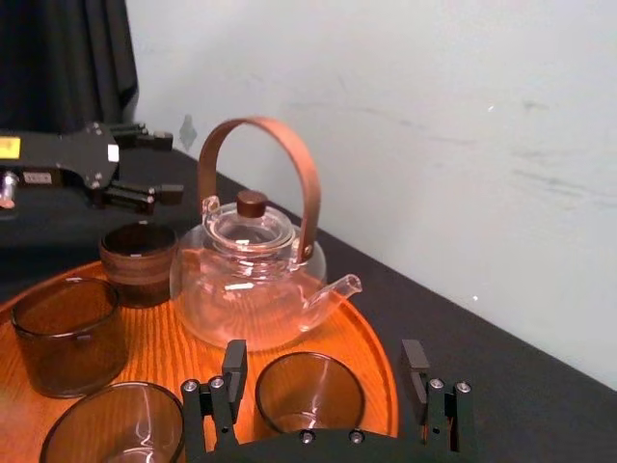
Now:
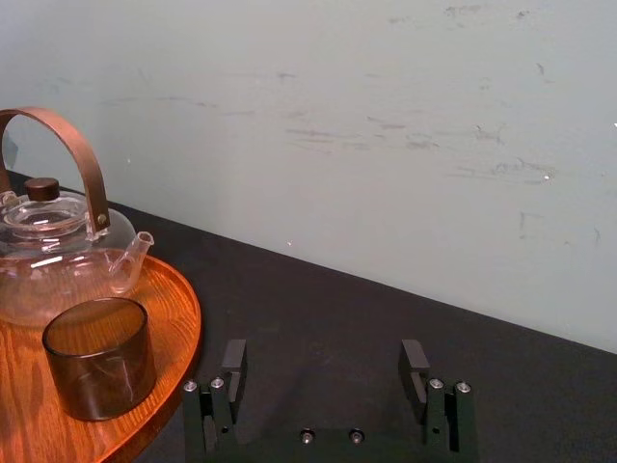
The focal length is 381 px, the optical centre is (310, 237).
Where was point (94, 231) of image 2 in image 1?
[298, 261]
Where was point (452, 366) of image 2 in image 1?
out of view
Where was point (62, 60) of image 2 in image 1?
[261, 57]
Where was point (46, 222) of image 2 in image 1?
[248, 242]
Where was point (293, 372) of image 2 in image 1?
out of view
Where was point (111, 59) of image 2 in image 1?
[312, 61]
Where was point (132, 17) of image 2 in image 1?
[348, 20]
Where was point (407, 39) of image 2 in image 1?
out of view
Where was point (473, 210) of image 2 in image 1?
out of view
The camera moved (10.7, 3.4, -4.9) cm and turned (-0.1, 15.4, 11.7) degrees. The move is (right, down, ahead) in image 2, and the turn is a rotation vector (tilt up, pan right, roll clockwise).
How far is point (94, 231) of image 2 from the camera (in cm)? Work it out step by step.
Same point in image 1: (298, 261)
Lens distortion: small
Corrected for the turn = (298, 261) rotated by (0.1, -15.4, -11.7) degrees = (198, 274)
Disparity in x = 198 - 94 = 104 px
Pixels from centre = 198 - 310 = -112 px
Depth = (focal length * move right - pixels from centre * move ahead) / disparity = (381 * 10.7 - (-112) * (-4.9)) / 104 = (4076.7 - 548.8) / 104 = 3527.9 / 104 = 33.9 cm
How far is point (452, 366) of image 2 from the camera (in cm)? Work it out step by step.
Same point in image 1: out of view, so can't triangulate
Depth by eye ≈ 33.6 cm
